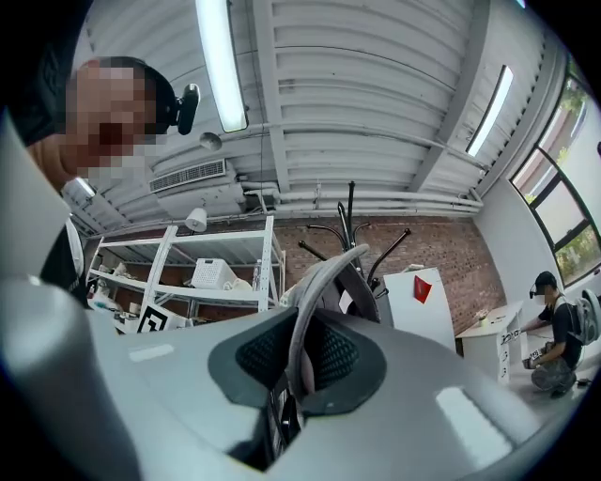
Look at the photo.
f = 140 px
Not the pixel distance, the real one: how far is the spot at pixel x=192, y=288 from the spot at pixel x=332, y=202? 1.59 meters
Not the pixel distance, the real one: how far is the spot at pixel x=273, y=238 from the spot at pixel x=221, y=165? 0.99 meters
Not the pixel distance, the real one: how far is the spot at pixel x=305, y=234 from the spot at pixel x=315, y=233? 0.12 meters
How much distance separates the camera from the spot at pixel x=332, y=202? 1.64 meters
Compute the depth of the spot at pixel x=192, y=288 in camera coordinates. 0.77 meters
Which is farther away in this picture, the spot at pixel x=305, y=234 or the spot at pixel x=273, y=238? the spot at pixel x=305, y=234
